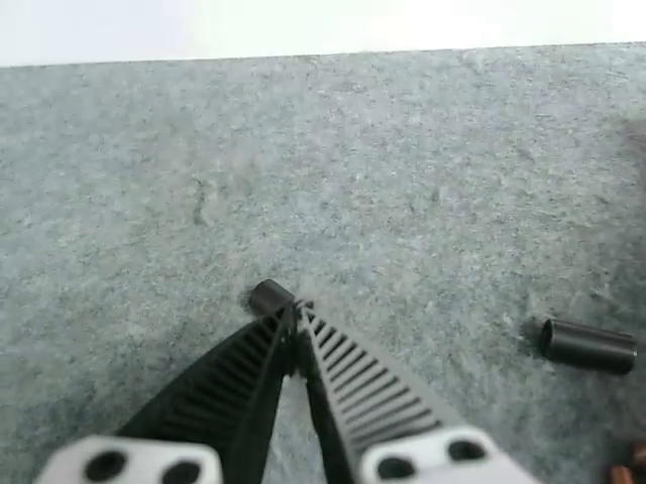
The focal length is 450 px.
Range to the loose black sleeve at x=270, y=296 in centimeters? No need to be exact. Approximately 22 centimetres.
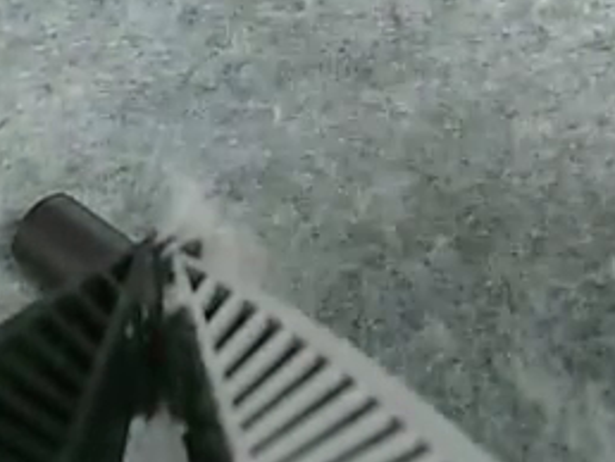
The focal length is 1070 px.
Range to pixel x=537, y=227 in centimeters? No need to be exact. Approximately 23 centimetres.
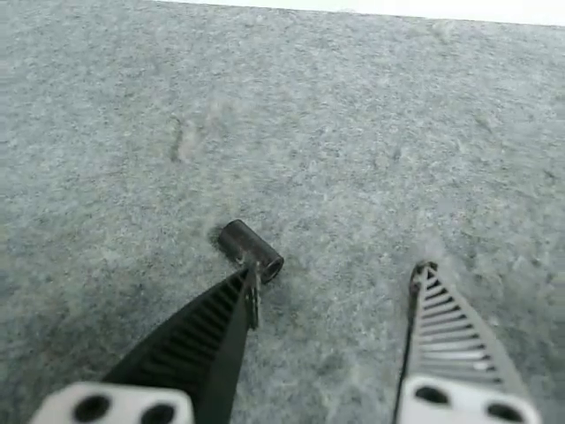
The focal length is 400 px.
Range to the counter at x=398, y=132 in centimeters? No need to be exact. Approximately 28 centimetres.
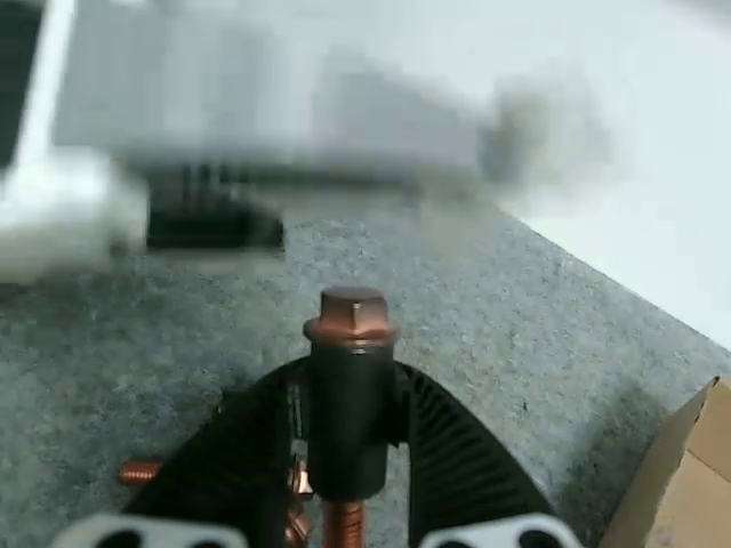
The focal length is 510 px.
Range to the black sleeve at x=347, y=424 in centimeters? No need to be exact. Approximately 11 centimetres.
